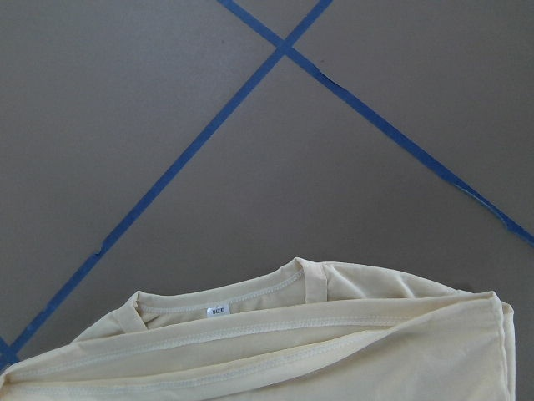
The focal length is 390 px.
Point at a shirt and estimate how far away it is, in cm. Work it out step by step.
Position in the image: (309, 330)
Endpoints: (86, 329), (513, 329)
Size in the image = 513 - 86 = 427 px
True size: about 36.2 cm
Distance = focal length * true size / size in the image = 390 * 36.2 / 427 = 33.1 cm
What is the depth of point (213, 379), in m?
0.33
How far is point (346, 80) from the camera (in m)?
0.36
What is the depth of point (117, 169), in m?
0.38
